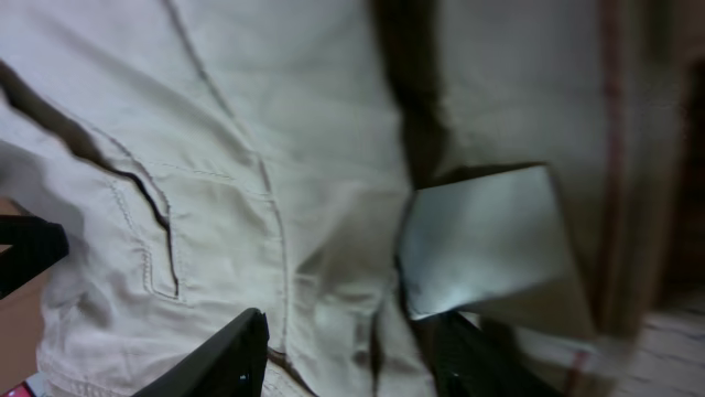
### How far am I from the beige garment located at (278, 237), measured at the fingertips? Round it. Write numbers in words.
Three centimetres

